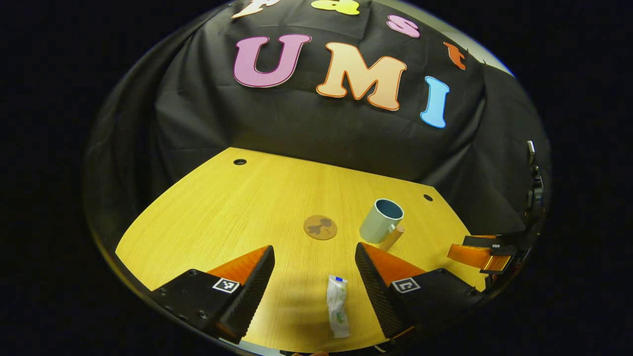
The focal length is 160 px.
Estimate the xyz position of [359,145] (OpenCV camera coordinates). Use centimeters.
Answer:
(17.9, -18.2, 62.7)

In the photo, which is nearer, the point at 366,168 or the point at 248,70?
the point at 248,70

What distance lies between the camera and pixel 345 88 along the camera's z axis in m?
0.484

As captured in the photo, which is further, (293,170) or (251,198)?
(293,170)

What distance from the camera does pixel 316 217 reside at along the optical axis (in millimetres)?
382

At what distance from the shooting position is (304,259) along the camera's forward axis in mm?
275

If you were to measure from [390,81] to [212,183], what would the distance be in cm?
76.3

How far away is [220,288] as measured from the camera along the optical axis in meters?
0.057

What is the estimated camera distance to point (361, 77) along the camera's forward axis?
45.4 centimetres

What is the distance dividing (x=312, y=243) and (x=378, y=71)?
27.22 inches

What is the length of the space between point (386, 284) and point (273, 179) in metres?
0.474

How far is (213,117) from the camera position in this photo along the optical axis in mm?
510

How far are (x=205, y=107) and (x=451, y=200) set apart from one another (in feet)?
4.883

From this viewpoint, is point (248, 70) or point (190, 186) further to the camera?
point (248, 70)

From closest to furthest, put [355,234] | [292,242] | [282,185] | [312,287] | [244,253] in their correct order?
[312,287]
[244,253]
[292,242]
[355,234]
[282,185]

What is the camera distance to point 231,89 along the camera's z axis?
0.455 m

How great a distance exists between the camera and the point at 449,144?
0.590m

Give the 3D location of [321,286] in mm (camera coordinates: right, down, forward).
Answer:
(9, 207, 225)

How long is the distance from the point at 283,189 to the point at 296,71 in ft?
1.582

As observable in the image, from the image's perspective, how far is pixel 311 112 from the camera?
0.547 m

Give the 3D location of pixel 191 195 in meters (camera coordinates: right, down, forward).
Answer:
(-0.348, 0.036, 0.340)

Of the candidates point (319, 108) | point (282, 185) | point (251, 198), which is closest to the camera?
point (251, 198)

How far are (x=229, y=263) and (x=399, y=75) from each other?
77.0 cm
